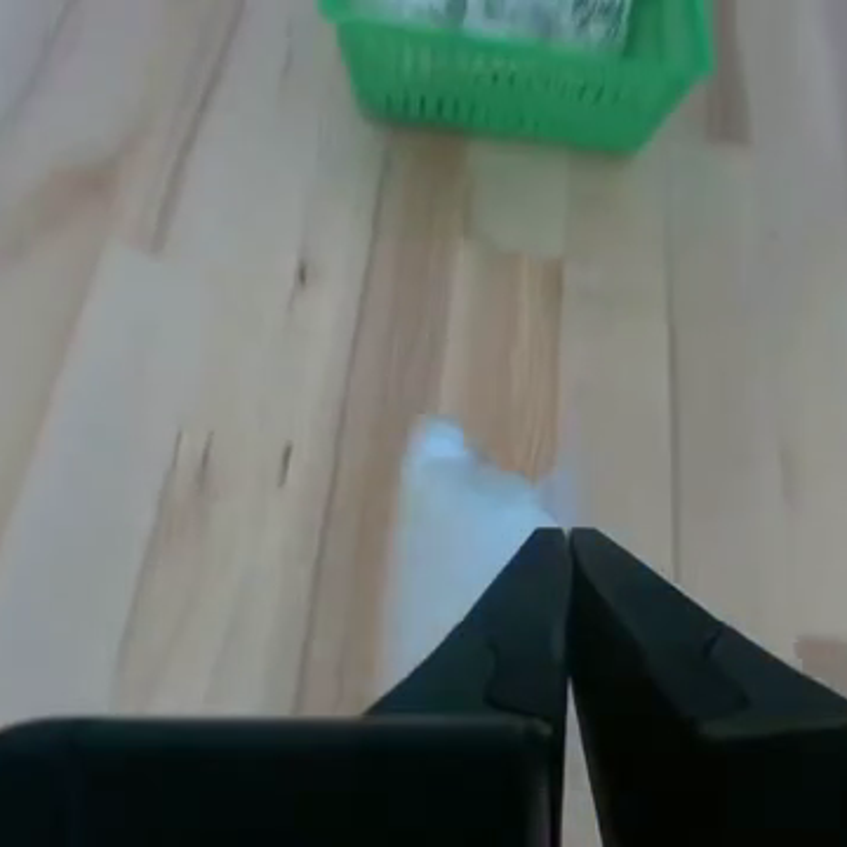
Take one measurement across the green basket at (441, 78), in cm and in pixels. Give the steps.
True size ≈ 13.9 cm
Edge pixels: (351, 76), (704, 76)
Apparent size = 704 - 351 = 353 px
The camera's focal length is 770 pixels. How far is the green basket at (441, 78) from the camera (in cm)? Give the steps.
Distance = focal length × true size / apparent size = 770 × 13.9 / 353 = 30.3 cm
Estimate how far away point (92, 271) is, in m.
0.281
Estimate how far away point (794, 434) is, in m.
0.297
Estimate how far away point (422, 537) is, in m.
0.258
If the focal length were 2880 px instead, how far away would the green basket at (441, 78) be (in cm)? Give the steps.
Distance = focal length × true size / apparent size = 2880 × 13.9 / 353 = 113.4 cm
